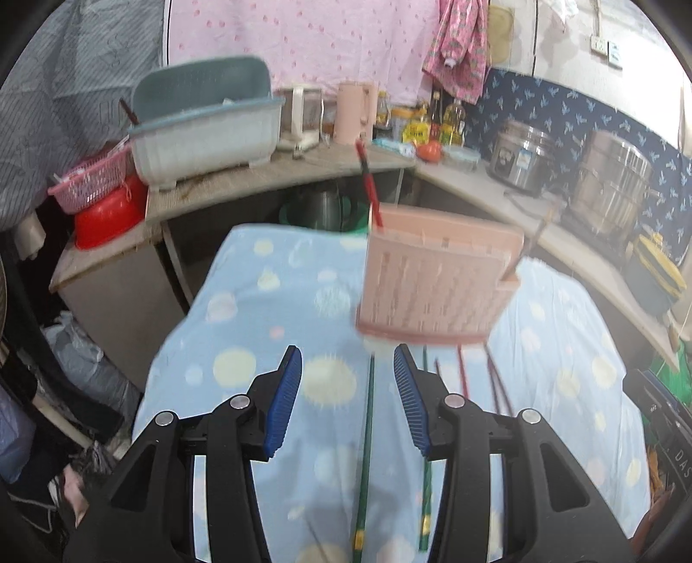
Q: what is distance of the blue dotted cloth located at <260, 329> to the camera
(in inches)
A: 12.7
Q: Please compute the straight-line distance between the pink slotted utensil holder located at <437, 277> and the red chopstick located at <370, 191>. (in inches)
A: 4.5
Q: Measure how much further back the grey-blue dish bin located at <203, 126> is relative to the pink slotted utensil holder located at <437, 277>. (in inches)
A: 8.0
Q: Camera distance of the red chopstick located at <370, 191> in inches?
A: 10.7
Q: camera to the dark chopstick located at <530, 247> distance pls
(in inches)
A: 10.5
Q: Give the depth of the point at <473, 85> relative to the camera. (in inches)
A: 36.5
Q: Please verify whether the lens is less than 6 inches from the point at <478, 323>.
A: No
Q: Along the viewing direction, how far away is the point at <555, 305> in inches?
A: 15.1
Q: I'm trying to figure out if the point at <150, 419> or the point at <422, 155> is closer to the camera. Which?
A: point at <150, 419>
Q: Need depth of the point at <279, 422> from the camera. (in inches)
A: 3.0
